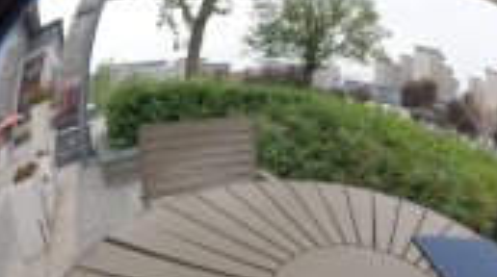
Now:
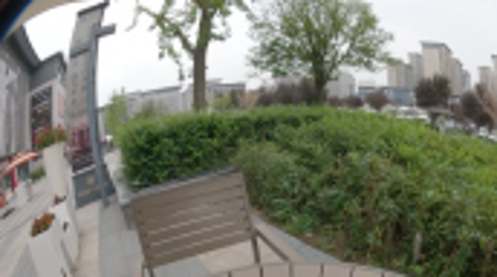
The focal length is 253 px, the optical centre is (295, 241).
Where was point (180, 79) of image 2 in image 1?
[174, 49]
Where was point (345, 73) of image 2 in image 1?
[333, 65]
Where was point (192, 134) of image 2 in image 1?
[182, 99]
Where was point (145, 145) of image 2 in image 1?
[136, 105]
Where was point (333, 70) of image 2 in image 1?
[325, 59]
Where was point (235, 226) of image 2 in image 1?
[237, 168]
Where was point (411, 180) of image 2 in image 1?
[397, 160]
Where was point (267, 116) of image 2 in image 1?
[256, 92]
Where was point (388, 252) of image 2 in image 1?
hidden
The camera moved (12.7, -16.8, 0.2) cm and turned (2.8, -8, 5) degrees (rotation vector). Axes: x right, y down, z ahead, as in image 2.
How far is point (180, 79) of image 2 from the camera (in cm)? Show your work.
Match in image 1: (174, 49)
Lens distortion: too large to triangulate
Depth ≈ 399.5 cm
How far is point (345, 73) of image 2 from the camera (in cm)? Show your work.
Match in image 1: (333, 65)
Lens distortion: too large to triangulate
Depth ≈ 487.4 cm
